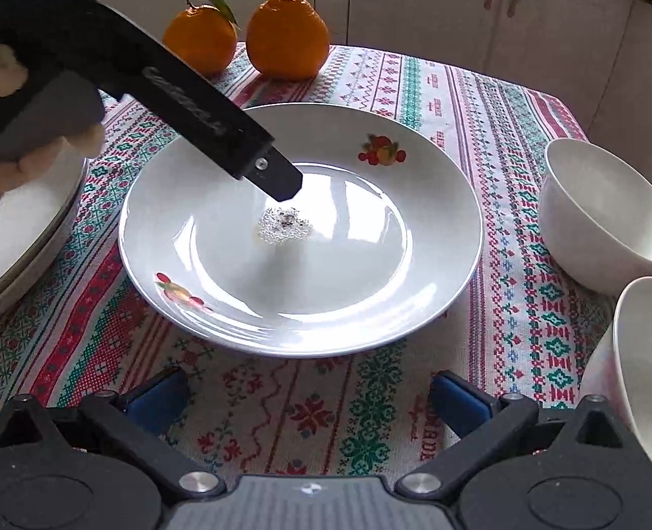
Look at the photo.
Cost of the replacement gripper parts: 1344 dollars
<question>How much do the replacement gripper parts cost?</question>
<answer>1344 dollars</answer>
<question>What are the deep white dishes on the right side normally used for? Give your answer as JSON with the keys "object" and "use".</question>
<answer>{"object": "bowl", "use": "holding or serving food such as soup, cereal or salad"}</answer>
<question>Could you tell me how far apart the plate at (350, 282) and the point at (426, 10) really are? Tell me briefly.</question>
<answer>Somewhere around 91.0 cm.</answer>
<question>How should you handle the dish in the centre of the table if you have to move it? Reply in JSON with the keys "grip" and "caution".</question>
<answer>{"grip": "hold it gently but firmly by the rim and keep it level", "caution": "it may be breakable, and the specks on it could spill if it tips"}</answer>
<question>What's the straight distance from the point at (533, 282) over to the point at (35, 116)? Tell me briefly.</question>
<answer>About 26.6 cm.</answer>
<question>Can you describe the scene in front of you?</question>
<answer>A table is covered with a colourful patterned cloth in red, green and white, and a shiny white plate with small fruit designs sits in the middle. A hand holds a black tool over the plate, above a small patch of dark specks. White bowls are on the right, more dishes are stacked on the left, and two orange, round objects stand at the back.</answer>
